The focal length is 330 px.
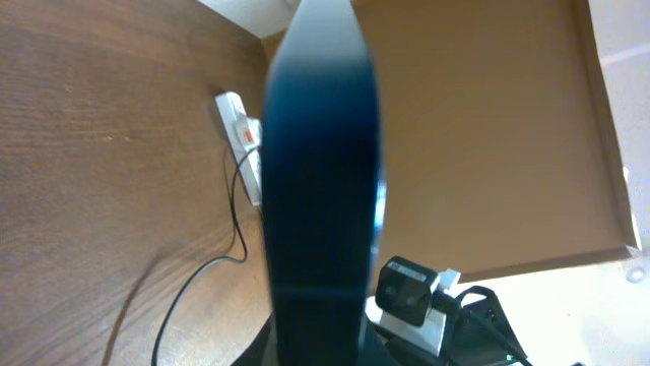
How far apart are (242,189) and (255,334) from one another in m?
0.533

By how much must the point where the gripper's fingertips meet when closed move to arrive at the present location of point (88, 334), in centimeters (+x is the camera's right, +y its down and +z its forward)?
(-18.8, 8.7, 16.5)

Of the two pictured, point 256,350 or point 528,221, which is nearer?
point 256,350

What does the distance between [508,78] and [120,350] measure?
0.917 meters

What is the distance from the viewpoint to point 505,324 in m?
0.300

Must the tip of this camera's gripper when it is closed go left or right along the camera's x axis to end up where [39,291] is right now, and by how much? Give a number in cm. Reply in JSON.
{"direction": "left", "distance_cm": 20.6}

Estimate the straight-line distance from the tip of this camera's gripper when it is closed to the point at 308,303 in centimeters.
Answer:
3.7

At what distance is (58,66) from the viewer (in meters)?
0.302

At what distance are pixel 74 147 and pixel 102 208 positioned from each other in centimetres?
5.9

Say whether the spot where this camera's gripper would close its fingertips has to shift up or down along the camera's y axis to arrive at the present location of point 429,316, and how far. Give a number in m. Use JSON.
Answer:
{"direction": "down", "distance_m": 0.072}

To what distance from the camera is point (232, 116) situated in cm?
57.6

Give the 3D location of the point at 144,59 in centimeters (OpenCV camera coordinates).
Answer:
(-23.4, -16.0, 42.3)

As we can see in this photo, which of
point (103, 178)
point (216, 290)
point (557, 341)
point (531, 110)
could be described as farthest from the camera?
point (557, 341)

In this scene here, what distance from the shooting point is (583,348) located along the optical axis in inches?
91.72

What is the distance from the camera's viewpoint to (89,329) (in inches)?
10.32

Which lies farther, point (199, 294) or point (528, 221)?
point (528, 221)

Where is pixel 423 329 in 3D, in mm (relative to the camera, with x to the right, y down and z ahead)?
(79, 119, 268)

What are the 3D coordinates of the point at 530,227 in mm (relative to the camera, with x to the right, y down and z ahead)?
(532, 113, 850)

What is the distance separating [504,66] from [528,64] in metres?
0.056

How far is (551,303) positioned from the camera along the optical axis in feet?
7.553

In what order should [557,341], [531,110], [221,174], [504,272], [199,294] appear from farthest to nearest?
[557,341]
[504,272]
[531,110]
[221,174]
[199,294]

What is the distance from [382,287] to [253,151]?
397 millimetres

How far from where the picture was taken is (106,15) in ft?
1.244

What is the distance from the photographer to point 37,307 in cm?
23.2

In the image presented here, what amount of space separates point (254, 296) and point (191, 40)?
0.439m

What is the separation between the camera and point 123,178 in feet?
1.105

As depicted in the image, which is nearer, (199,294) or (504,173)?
(199,294)
